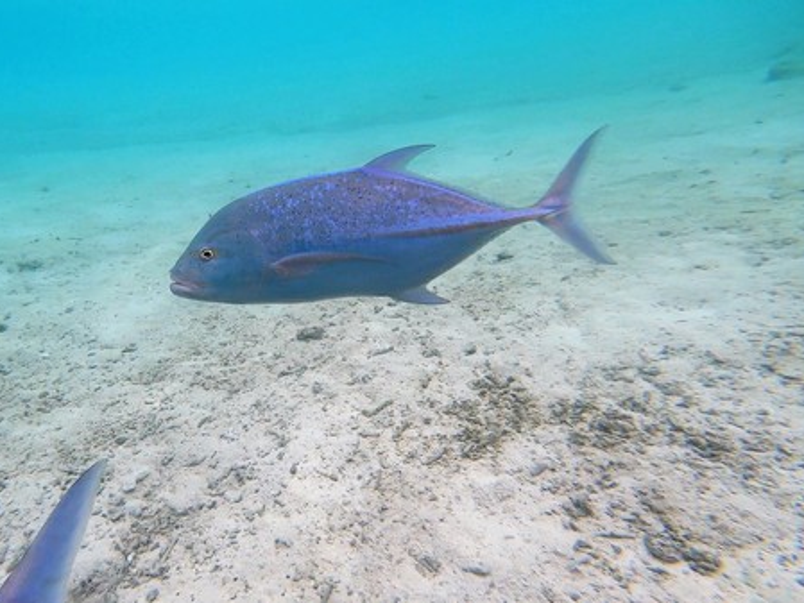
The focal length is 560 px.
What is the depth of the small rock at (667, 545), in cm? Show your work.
Opposite edges: (644, 545), (685, 545)
True size ≈ 5.1 cm
Apparent size = 685 - 644 = 41 px
Depth = focal length × true size / apparent size = 560 × 5.1 / 41 = 69.7 cm
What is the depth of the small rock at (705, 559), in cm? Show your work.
Opposite edges: (683, 554), (721, 565)
True size ≈ 4.8 cm
Apparent size = √((721 - 683)² + (565 - 554)²) = 40 px
Depth = focal length × true size / apparent size = 560 × 4.8 / 40 = 67.2 cm
